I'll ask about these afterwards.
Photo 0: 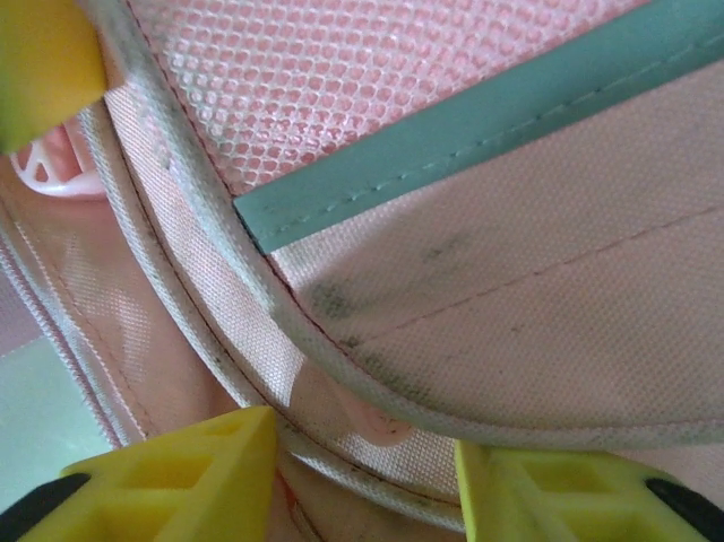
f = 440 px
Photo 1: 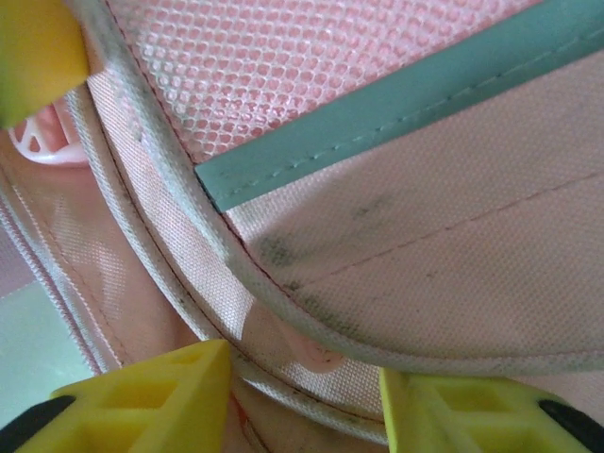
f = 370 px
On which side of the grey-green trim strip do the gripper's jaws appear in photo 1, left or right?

left

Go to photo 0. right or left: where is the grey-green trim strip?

right

